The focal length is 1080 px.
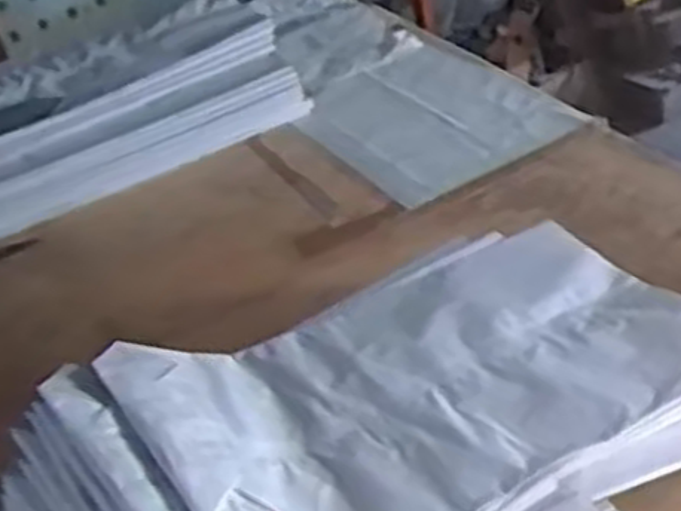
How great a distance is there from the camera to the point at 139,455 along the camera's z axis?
99.6 centimetres

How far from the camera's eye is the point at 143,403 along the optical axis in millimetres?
1055

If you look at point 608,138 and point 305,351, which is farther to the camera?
point 608,138

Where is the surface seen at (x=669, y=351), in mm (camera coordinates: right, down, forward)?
(346, 101, 1123)

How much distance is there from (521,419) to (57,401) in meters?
0.457

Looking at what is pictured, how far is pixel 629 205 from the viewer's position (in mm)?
1547

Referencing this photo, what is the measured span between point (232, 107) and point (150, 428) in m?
1.071

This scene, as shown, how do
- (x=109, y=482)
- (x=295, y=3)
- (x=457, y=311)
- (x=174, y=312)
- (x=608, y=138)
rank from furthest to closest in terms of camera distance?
(x=295, y=3)
(x=608, y=138)
(x=174, y=312)
(x=457, y=311)
(x=109, y=482)

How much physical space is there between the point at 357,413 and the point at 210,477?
0.224 m

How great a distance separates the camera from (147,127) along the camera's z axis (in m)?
1.963

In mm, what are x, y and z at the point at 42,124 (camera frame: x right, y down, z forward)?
(-564, -248, 2084)

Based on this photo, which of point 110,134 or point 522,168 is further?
point 110,134

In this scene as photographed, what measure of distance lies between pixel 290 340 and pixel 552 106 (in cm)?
83.0

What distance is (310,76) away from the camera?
6.741 feet

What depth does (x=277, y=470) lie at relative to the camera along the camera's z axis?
1055 mm

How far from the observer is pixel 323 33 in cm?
223.5

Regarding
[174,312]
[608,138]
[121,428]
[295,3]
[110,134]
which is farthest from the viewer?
[295,3]

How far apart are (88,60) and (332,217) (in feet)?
2.430

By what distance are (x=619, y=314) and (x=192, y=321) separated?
23.60 inches

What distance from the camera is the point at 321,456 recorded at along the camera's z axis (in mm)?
1094

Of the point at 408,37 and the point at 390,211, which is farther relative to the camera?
the point at 408,37

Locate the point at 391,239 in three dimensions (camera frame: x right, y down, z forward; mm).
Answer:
(76, -23, 1593)

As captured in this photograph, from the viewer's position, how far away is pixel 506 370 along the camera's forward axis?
1.158 meters
